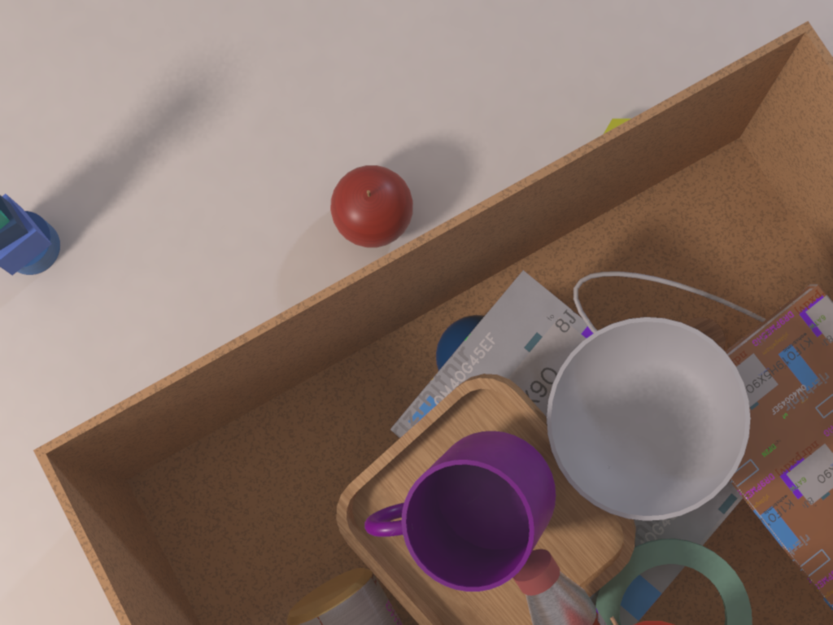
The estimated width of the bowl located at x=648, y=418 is 13.7 cm.
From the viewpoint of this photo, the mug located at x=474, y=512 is 92.7 cm away.
